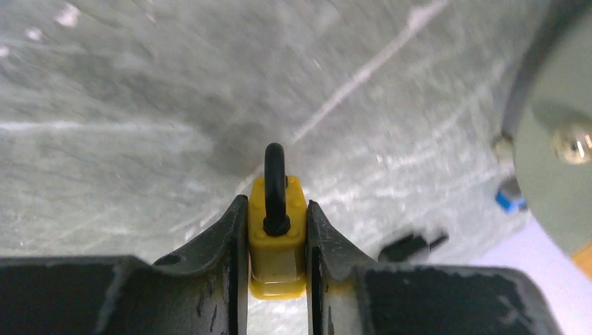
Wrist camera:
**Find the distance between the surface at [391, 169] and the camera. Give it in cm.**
22.1cm.

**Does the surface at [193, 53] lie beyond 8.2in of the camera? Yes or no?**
No.

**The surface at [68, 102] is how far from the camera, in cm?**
10.2cm.

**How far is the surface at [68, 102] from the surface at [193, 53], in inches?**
1.8in.

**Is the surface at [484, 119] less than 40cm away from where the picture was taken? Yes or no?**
Yes.

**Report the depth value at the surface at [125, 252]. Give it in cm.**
16.7cm.

